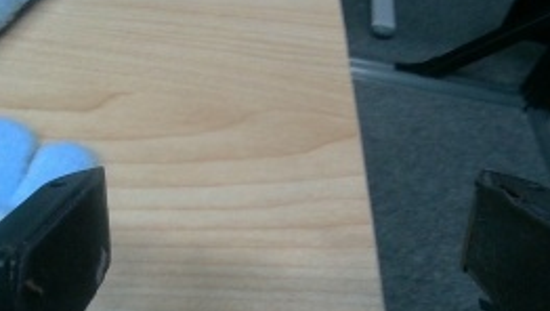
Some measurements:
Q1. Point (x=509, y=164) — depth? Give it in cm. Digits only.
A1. 110.9

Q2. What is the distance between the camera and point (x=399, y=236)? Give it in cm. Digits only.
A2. 91.1

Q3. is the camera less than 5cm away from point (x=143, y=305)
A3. No

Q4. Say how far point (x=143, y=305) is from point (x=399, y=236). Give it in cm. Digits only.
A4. 85.1

